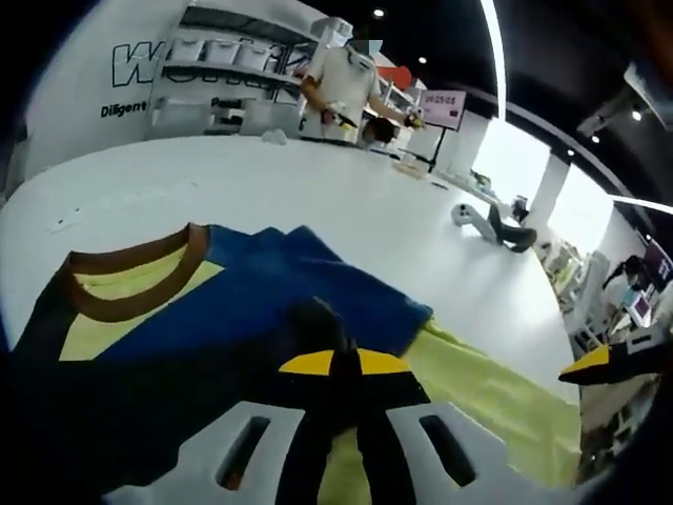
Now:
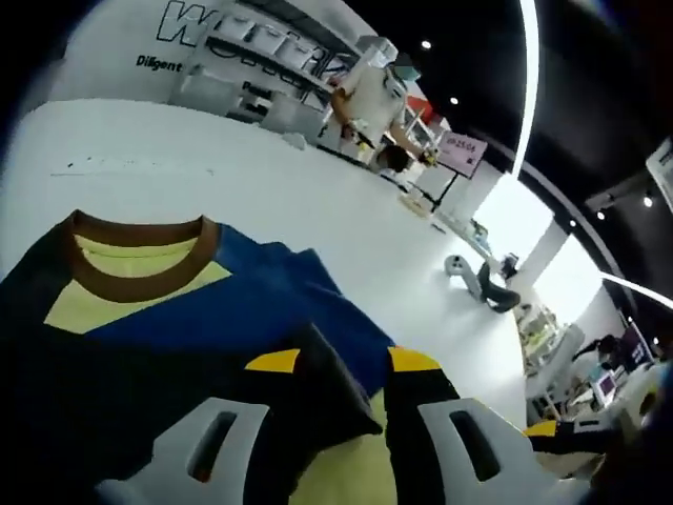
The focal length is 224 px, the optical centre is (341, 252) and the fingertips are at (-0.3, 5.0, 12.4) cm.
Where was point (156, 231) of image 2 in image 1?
[147, 249]
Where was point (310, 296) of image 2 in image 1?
[310, 270]
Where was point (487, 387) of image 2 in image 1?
[522, 332]
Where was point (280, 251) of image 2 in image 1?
[273, 237]
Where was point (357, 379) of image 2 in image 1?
[375, 346]
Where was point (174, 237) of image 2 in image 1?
[164, 250]
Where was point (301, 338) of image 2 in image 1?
[306, 313]
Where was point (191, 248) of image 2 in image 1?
[183, 255]
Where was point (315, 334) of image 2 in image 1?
[322, 307]
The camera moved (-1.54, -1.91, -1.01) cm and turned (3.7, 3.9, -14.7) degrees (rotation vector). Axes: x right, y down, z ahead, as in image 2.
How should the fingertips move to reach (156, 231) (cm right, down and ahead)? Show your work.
In image 1: (147, 249)
Lens distortion: too large to triangulate
Depth by eye: about 13.0 cm
Right of the camera: about -14.6 cm
Down from the camera: about -1.6 cm
From the fingertips = (right, down, depth) - fingertips = (-14.6, -1.6, 13.0) - (-0.3, 5.0, 12.4) = (-14.3, -6.6, 0.6) cm
Would closing now pinch that exact spot? no
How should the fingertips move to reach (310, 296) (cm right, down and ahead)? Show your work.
In image 1: (310, 270)
Lens distortion: small
Without the rotation = (310, 270) rotated by (-3.7, -3.9, 14.7) degrees = (289, 274)
Shift in y = 274 - 296 = -22 px
Pixels from centre = 274 - 252 = 22 px
Depth = (focal length * move down - pixels from centre * move ahead) / shift = (224 * (-1.91) - 22 * (-1.01)) / (-22) = (-427.84 - (-22.22)) / (-22) = -405.62 / (-22) = 18.4 cm
Right of the camera = (x - centre x) * depth / focal length = (310 - 341) * 18.4 / 224 = -2.5 cm
Down from the camera = (y - centre y) * depth / focal length = (296 - 252) * 18.4 / 224 = 3.6 cm
From the fingertips = (right, down, depth) - fingertips = (-2.5, 3.6, 18.4) - (-0.3, 5.0, 12.4) = (-2.2, -1.4, 6.0) cm
Would closing now pinch that exact spot? no
